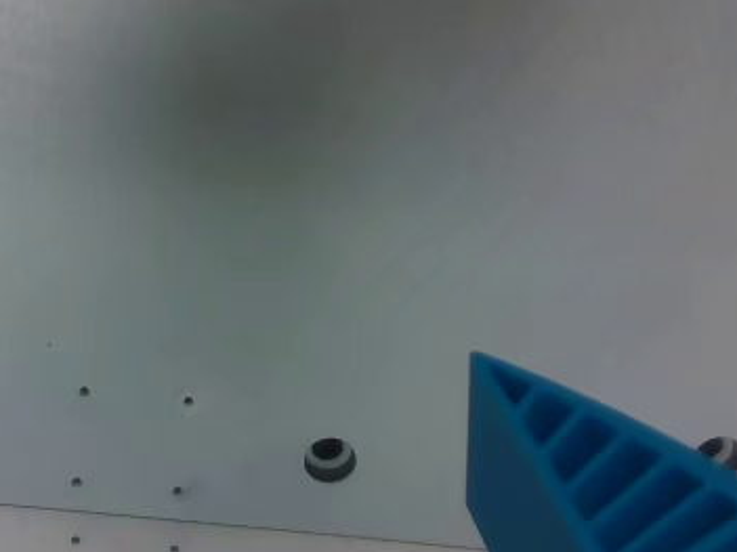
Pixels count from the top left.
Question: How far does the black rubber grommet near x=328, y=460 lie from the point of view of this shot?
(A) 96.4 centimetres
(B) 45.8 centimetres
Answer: (B) 45.8 centimetres

